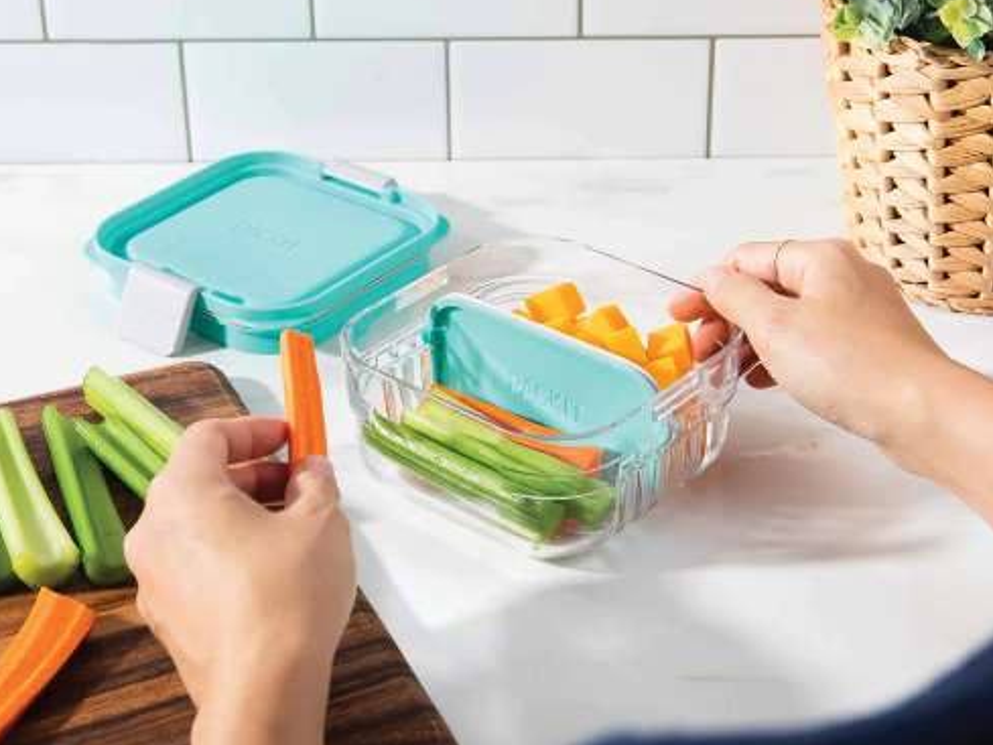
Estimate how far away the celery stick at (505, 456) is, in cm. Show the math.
Edges: (418, 405), (608, 509)
Physical span: about 10.9 cm
Apparent span = sqrt((608 - 418)^2 + (509 - 405)^2) = 217 px
Focal length: about 1560 px
Distance from the camera = focal length * physical span / apparent span = 1560 * 10.9 / 217 = 78.4 cm
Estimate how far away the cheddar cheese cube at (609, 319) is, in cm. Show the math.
Edges: (587, 315), (631, 324)
Physical span: about 2.5 cm
Apparent span = sqrt((631 - 587)^2 + (324 - 315)^2) = 45 px
Distance from the camera = focal length * physical span / apparent span = 1560 * 2.5 / 45 = 86.7 cm
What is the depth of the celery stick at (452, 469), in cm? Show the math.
Edges: (363, 431), (562, 528)
Physical span: about 11.4 cm
Apparent span = sqrt((562 - 363)^2 + (528 - 431)^2) = 221 px
Distance from the camera = focal length * physical span / apparent span = 1560 * 11.4 / 221 = 80.5 cm
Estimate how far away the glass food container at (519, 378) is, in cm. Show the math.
Edges: (343, 368), (743, 368)
Physical span: about 20.8 cm
Apparent span = 743 - 343 = 400 px
Distance from the camera = focal length * physical span / apparent span = 1560 * 20.8 / 400 = 81.1 cm
